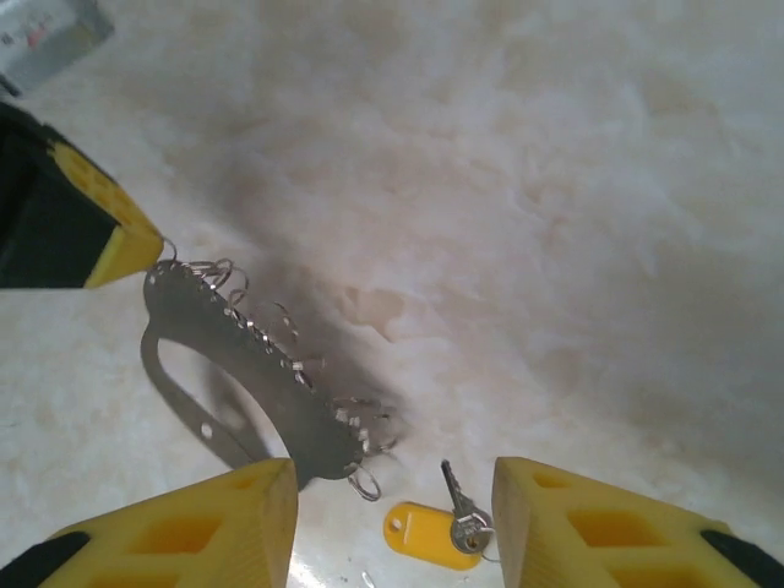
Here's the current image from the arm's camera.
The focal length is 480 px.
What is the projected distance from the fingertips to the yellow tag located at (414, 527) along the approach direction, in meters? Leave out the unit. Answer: 0.091
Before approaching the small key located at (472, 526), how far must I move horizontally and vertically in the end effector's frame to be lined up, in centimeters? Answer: right by 3.7 and down by 11.9
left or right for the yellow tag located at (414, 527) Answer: right
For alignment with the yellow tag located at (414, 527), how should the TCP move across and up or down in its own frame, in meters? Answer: right by 0.010 and down by 0.126
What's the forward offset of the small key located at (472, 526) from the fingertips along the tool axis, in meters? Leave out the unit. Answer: 0.085
